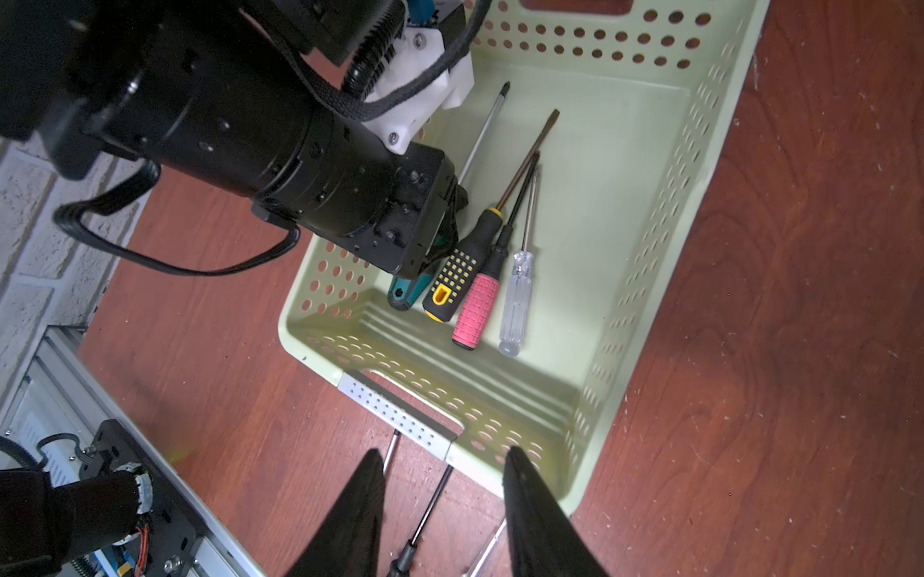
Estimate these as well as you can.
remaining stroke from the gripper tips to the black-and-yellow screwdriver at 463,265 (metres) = 0.17
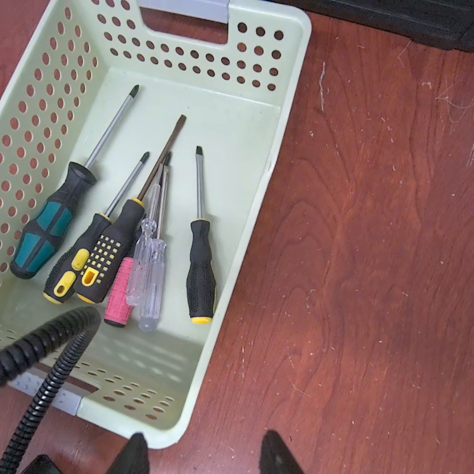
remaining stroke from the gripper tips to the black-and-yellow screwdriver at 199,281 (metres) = 0.16
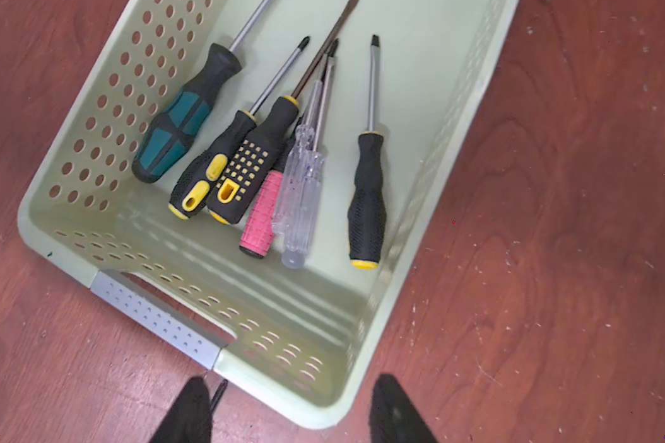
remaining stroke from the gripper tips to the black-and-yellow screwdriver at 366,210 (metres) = 0.17
